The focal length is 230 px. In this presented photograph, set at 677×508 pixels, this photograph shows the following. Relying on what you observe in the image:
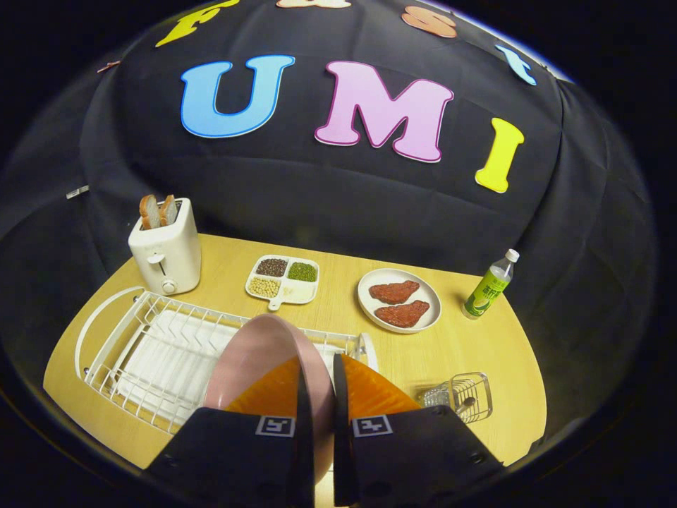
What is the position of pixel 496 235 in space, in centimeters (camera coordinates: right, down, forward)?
(60.5, -8.9, 72.9)

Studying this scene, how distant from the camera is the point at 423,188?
1.964 feet

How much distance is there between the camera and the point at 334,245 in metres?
0.695

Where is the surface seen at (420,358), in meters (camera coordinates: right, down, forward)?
(0.158, 0.223, 0.374)

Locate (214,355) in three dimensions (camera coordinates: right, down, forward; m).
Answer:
(-0.201, 0.188, 0.301)

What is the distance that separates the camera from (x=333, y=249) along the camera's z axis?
2.304 feet

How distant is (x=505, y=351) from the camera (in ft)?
1.297

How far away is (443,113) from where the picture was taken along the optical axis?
461 millimetres

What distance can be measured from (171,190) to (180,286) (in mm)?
379

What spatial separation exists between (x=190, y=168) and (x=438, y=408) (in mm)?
718

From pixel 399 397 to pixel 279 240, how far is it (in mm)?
633

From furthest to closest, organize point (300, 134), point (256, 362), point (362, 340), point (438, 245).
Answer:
point (438, 245) > point (300, 134) > point (362, 340) > point (256, 362)

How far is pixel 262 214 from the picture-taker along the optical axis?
61.4cm

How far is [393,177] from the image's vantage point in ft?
1.890

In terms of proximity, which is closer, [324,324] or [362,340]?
[362,340]

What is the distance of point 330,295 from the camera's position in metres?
0.481

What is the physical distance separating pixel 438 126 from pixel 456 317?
1.849 feet

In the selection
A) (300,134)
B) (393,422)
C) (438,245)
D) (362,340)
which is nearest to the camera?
(393,422)

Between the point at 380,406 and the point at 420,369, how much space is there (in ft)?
1.143

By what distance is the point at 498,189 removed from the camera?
0.613 meters

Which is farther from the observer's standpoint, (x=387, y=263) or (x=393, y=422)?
(x=387, y=263)

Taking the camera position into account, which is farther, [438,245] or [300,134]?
[438,245]

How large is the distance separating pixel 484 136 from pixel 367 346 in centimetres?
71.8
